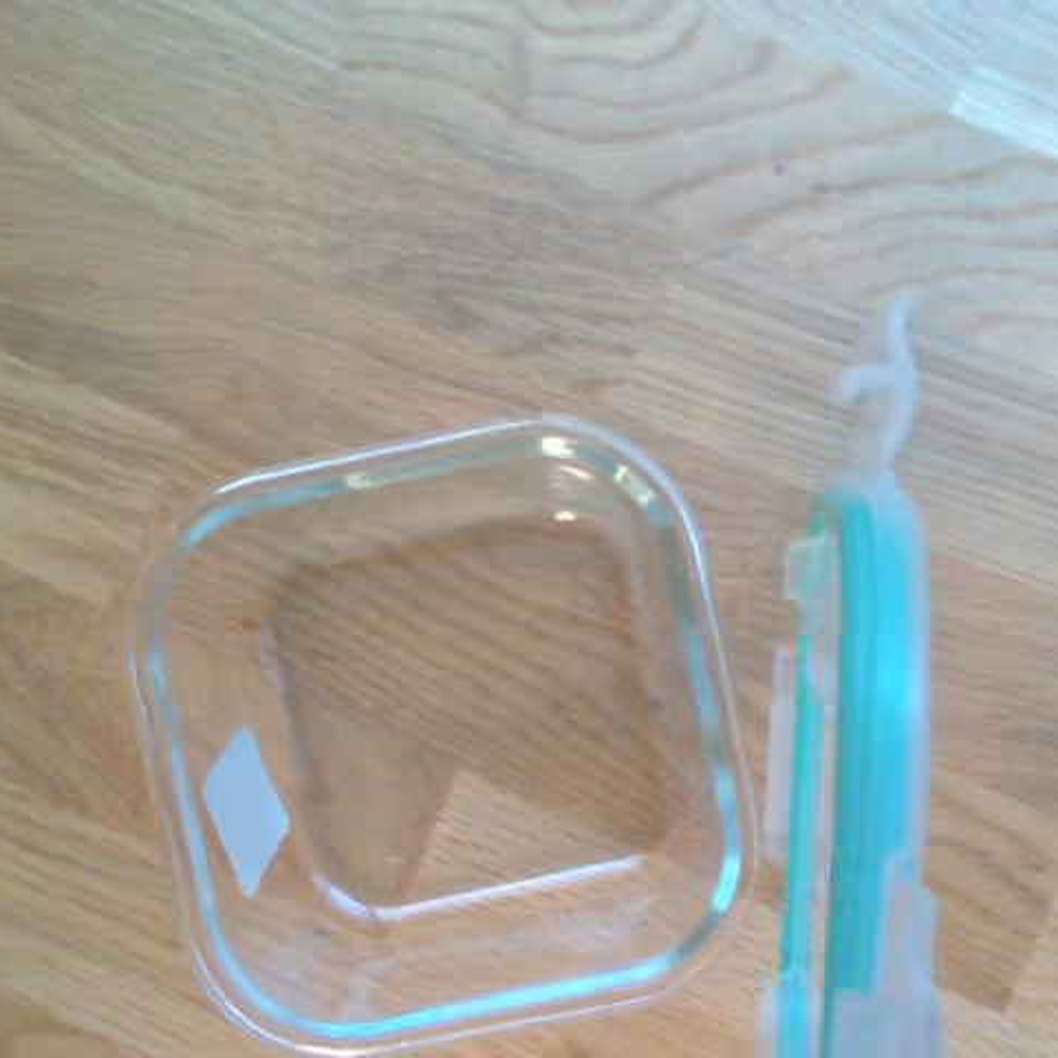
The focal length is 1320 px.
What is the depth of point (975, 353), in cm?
33.6
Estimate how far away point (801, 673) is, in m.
0.337
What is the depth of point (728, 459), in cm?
33.9
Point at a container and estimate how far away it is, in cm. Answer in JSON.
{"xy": [433, 684], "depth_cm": 34.2}
